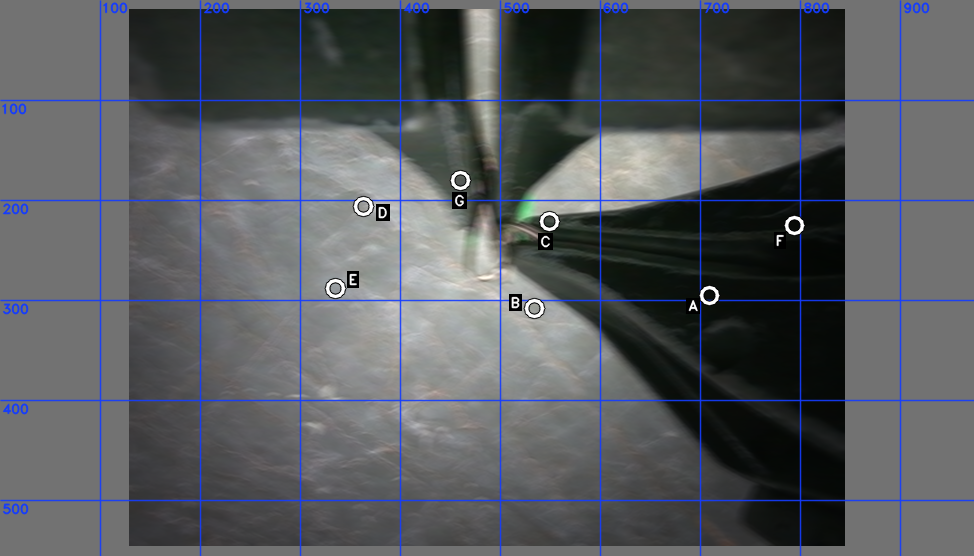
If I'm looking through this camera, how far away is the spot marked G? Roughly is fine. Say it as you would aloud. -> ten centimetres
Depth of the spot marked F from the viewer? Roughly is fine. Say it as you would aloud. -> seven centimetres
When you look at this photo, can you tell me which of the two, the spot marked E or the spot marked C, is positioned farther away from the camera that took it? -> the spot marked E
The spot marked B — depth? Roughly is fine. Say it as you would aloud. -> twenty-eight centimetres
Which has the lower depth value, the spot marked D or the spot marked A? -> the spot marked A
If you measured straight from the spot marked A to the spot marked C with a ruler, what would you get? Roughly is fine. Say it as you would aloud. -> six centimetres
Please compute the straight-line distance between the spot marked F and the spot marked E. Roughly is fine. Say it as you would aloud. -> twenty-three centimetres
